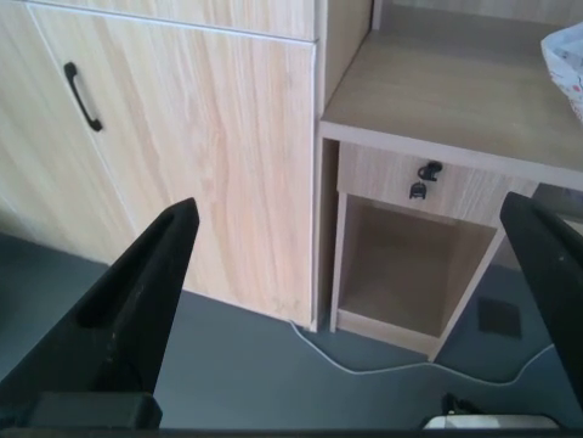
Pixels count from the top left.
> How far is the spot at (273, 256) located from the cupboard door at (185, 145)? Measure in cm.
27.0 cm.
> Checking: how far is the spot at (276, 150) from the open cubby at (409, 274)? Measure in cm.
54.5 cm.
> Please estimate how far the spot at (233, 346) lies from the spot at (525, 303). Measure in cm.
76.1 cm.
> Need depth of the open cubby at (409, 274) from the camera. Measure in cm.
97.3 cm.
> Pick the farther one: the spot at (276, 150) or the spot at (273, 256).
The spot at (273, 256).
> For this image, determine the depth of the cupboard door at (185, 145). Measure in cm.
64.7 cm.
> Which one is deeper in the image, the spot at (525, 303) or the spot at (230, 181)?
The spot at (525, 303).
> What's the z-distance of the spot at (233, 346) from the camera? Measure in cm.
97.9 cm.
